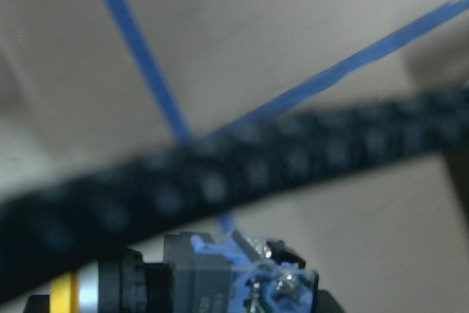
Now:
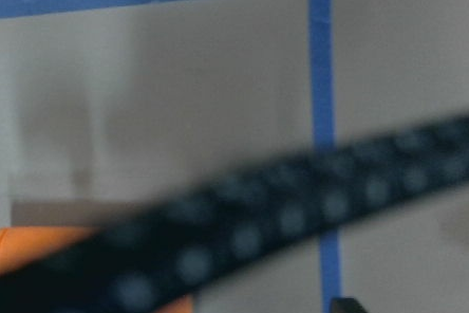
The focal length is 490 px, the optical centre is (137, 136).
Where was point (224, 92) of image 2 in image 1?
out of view
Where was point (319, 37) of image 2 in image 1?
out of view
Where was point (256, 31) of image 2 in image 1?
out of view
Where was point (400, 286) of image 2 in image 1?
out of view
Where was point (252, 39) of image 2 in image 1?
out of view
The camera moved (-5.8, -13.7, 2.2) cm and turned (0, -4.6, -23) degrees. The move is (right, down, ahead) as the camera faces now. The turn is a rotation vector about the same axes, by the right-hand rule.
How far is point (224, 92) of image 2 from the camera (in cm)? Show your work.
In image 1: out of view, so can't triangulate
Depth ≈ 21.9 cm
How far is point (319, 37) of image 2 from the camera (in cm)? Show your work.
In image 1: out of view, so can't triangulate
Depth ≈ 21.5 cm
